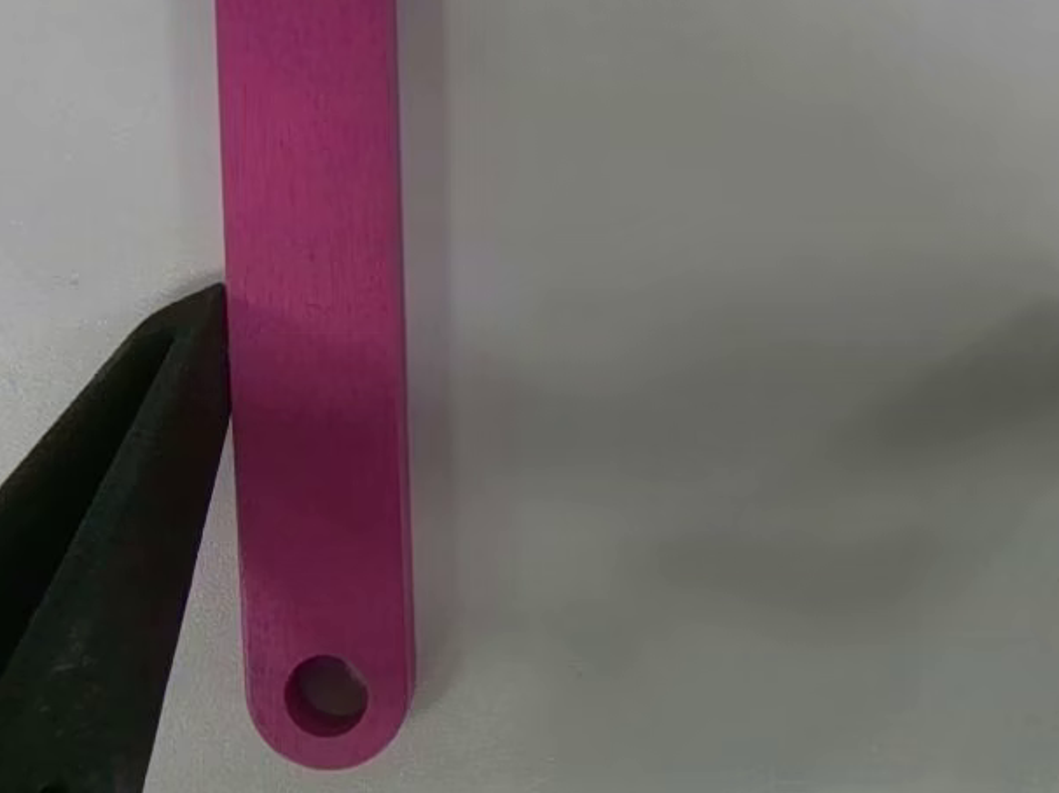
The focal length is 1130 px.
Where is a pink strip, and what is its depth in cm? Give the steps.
Position in the image: (318, 110)
Opposite edges: (228, 264), (401, 260)
Apparent span = √((401 - 228)² + (264 - 260)²) = 173 px
Physical span ≈ 1.8 cm
Depth = focal length × physical span / apparent span = 1130 × 1.8 / 173 = 11.8 cm
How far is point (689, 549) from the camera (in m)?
0.128
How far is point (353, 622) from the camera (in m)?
0.122
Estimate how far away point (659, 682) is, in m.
0.129
